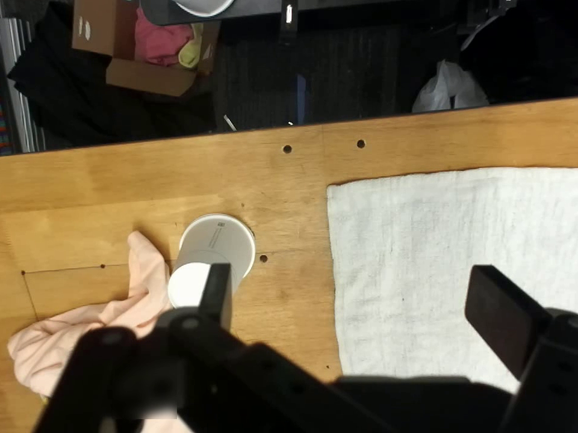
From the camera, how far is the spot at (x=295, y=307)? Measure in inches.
21.7 in
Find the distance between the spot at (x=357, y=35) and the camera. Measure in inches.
54.1 in
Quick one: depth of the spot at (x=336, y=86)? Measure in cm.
142.3 cm
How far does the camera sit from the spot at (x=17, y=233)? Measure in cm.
53.1 cm
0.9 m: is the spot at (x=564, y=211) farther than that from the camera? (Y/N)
N
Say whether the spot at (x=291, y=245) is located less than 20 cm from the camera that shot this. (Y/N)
N
